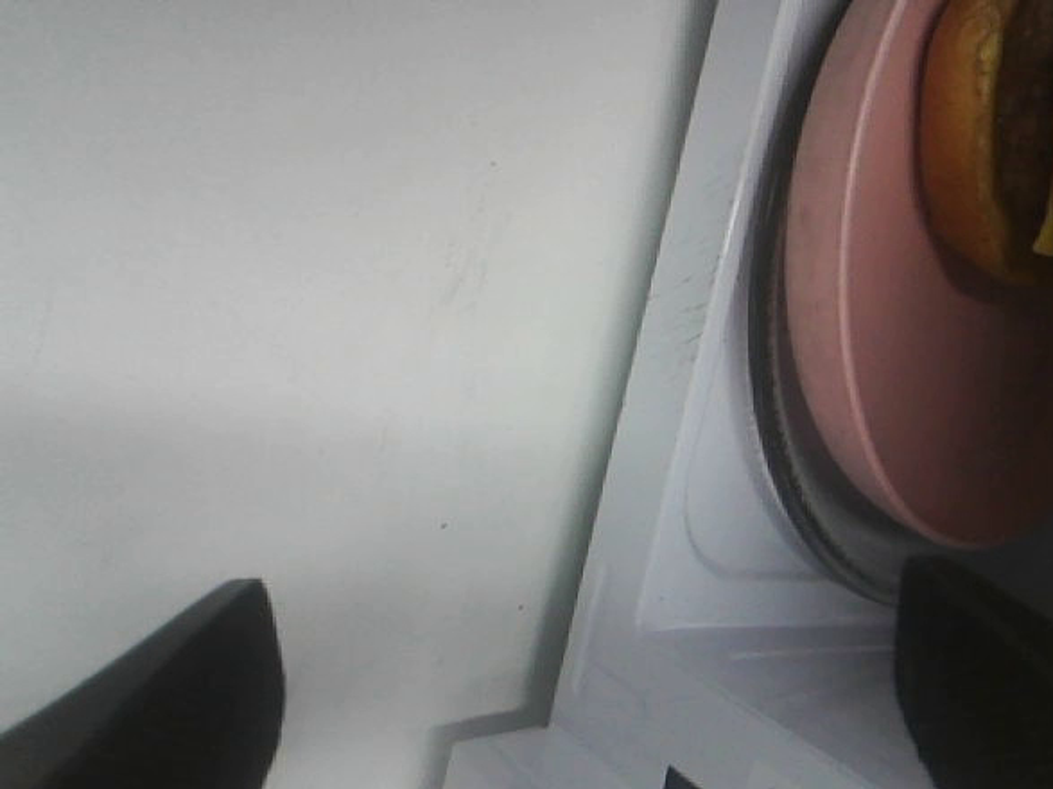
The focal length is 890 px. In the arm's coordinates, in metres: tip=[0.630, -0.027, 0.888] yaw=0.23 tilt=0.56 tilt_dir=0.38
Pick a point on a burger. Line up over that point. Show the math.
Burger: at (1041, 124)
Going straight down, the gripper lands at: (275, 384)
Error right in the image ≈ 0.183 m
Error up in the image ≈ 0.068 m
Image right, in the arm's axes = (cos(yaw), sin(yaw)) = (cos(0.23), sin(0.23)) = (0.974, 0.228)
Image up, in the arm's axes = (-sin(yaw), cos(yaw)) = (-0.228, 0.974)
Move = error right × image right + error up × image up = 0.183 × (0.974, 0.228) + 0.068 × (-0.228, 0.974) = (0.163, 0.108) m
Target = tip + move = (0.630, -0.027) + (0.163, 0.108) = (0.793, 0.081) m
Length of the move = √(0.163² + 0.108²) = 0.196 m
Lined up before the move (within 0.02 m)? 0.196 ≥ 0.02, so no
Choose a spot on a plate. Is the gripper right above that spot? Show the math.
Plate: at (931, 359)
Going straight down, the gripper lands at: (275, 384)
Error right in the image ≈ 0.201 m
Error up in the image ≈ -0.006 m, after correcting for the viewing angle (in raw pixels, the point is above the landing spot)
Image right, in the arm's axes = (cos(yaw), sin(yaw)) = (cos(0.23), sin(0.23)) = (0.974, 0.228)
Image up, in the arm's axes = (-sin(yaw), cos(yaw)) = (-0.228, 0.974)
Move = error right × image right + error up × image up = 0.201 × (0.974, 0.228) + (-0.006) × (-0.228, 0.974) = (0.197, 0.040) m
Target = tip + move = (0.630, -0.027) + (0.197, 0.040) = (0.827, 0.013) m
Length of the move = √(0.197² + 0.040²) = 0.201 m
Lined up (within 0.02 m)? 0.201 ≥ 0.02, so no
